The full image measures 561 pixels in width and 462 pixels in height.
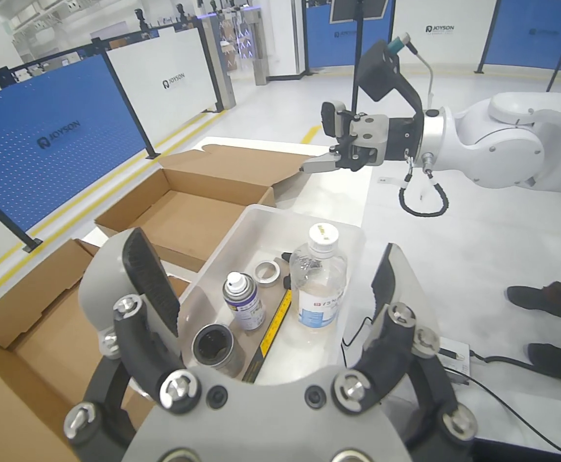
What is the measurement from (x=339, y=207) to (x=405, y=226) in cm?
111.5

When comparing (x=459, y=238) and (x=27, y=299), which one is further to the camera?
(x=459, y=238)

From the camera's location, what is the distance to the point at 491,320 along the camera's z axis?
987 mm

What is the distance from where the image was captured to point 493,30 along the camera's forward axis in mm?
2988

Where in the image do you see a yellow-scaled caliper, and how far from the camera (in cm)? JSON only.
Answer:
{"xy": [276, 324], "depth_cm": 34.4}

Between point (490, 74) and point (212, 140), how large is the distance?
15.075 ft

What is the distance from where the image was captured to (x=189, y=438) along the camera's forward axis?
0.163 ft

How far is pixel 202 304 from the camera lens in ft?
1.073

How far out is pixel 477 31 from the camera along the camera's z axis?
3.079m

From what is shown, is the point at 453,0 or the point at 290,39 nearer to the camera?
the point at 453,0

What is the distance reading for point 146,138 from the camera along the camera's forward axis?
2.482 meters

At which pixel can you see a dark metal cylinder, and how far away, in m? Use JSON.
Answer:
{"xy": [215, 348], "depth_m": 0.278}

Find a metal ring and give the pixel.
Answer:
(267, 272)

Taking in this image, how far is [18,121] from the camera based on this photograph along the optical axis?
58.17 inches

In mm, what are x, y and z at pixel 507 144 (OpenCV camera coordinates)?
(243, -92, 247)

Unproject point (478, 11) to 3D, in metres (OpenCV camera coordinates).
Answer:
(2.676, -2.971, 2.921)

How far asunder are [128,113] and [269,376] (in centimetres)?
283.5

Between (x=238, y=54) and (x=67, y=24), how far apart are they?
260.9 centimetres

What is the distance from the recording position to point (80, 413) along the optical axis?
0.059m

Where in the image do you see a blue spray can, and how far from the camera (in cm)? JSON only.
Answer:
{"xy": [245, 300], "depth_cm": 28.4}

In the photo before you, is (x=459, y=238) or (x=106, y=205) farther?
(x=106, y=205)

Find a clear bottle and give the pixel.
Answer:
(319, 285)
